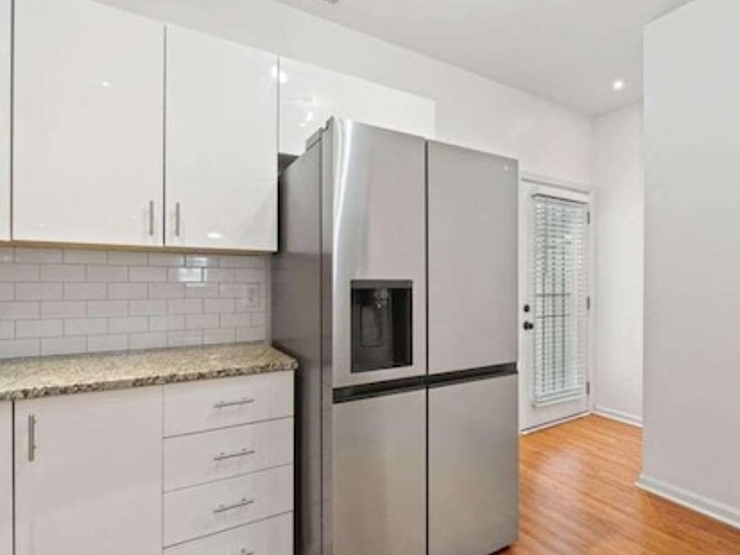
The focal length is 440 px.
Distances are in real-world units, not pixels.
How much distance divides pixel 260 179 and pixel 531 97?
260cm

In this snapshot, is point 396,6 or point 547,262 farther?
point 547,262

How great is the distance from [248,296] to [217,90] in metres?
0.99

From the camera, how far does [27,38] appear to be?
67.1 inches

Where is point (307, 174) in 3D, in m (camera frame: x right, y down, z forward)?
(-0.24, -0.41, 1.83)

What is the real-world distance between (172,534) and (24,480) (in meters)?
0.51

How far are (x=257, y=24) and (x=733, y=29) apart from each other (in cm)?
251

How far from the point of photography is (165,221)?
1910 millimetres

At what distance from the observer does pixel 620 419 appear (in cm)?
372

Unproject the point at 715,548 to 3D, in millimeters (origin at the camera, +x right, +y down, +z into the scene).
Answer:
(1642, 1286, 1916)

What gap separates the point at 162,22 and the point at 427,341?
183 centimetres

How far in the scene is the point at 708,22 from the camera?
2.30m

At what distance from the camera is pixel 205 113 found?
6.48 ft

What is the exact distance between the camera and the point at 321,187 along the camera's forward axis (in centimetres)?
170

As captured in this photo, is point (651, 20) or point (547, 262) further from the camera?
point (547, 262)

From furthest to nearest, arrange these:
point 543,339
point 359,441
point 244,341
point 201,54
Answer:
point 543,339
point 244,341
point 201,54
point 359,441

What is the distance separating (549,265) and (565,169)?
88 centimetres

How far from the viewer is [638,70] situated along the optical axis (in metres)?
3.15

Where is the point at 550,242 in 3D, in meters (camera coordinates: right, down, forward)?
(1.59, -0.30, 3.71)

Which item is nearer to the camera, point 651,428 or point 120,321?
point 120,321

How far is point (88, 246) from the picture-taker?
1.89 m

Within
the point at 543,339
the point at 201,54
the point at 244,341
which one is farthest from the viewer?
the point at 543,339

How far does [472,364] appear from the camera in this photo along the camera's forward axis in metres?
1.87
